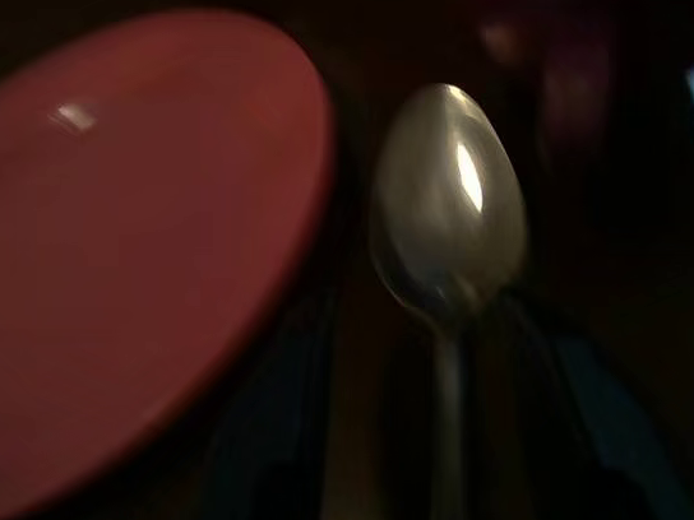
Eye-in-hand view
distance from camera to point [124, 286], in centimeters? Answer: Roughly 18.2 centimeters.
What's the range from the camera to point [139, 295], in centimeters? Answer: Roughly 17.6 centimeters.
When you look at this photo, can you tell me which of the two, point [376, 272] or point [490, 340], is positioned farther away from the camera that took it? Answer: Point [376, 272].
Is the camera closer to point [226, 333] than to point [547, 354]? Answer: No.
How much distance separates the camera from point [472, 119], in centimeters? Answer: Roughly 12.4 centimeters.
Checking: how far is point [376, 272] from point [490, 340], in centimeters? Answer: Roughly 3.5 centimeters.
